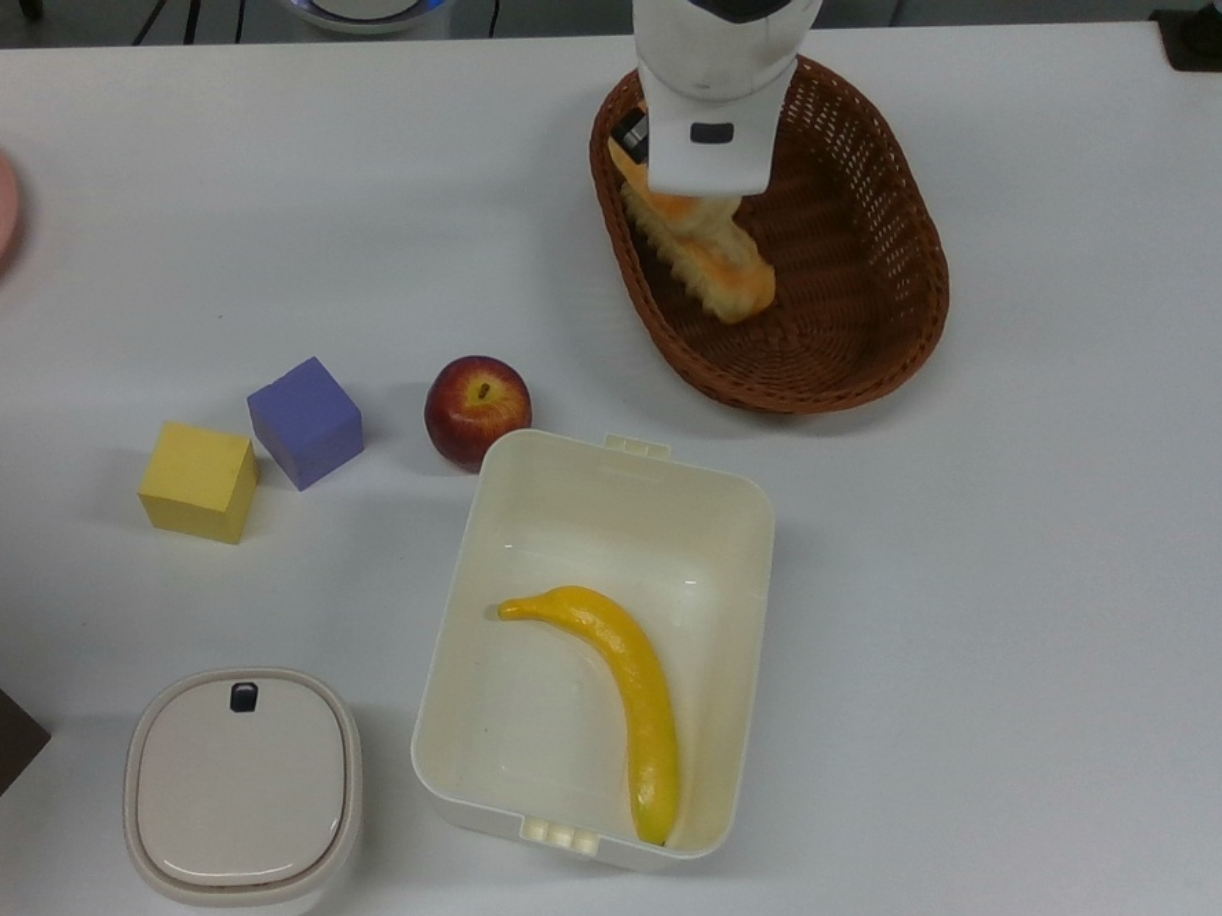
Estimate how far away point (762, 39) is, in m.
0.518
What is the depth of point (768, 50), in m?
0.534
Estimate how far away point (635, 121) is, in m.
0.758
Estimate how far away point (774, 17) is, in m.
0.504
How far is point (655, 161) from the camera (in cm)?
64.6
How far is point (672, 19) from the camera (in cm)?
51.6
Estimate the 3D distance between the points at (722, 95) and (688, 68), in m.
0.054
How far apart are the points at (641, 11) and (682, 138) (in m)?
0.102
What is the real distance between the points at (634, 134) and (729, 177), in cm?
12.4
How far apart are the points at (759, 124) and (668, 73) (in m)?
0.058
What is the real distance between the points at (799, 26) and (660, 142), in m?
0.122
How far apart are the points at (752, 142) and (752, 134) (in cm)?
0.4
